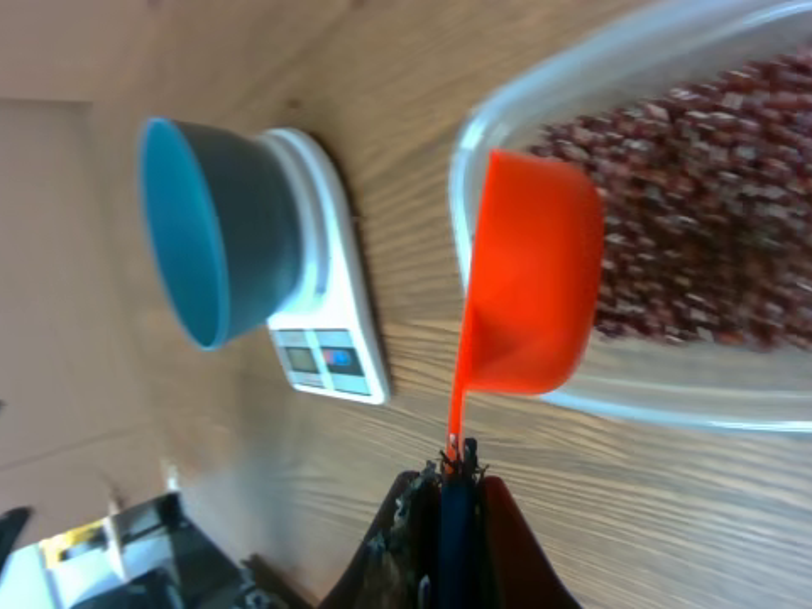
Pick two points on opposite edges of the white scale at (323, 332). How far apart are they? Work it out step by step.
Actual size: about 21.6 cm
Edges: (277, 129), (337, 396)
Apparent size = sqrt((337 - 277)^2 + (396 - 129)^2) = 274 px
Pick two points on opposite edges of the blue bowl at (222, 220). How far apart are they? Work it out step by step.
Actual size: about 13.8 cm
Edges: (203, 126), (244, 331)
Apparent size = sqrt((244 - 203)^2 + (331 - 126)^2) = 209 px
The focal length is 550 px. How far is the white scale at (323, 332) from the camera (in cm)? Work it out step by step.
Distance from the camera = focal length * actual size / apparent size = 550 * 21.6 / 274 = 43.4 cm
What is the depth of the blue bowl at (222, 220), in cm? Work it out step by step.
Distance from the camera = focal length * actual size / apparent size = 550 * 13.8 / 209 = 36.3 cm
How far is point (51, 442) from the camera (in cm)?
96.8
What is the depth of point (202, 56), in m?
0.556
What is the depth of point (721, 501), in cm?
24.0
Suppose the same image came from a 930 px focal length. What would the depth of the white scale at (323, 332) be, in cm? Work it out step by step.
Distance from the camera = focal length * actual size / apparent size = 930 * 21.6 / 274 = 73.3 cm
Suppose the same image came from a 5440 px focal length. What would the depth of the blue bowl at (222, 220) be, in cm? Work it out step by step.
Distance from the camera = focal length * actual size / apparent size = 5440 * 13.8 / 209 = 359.2 cm
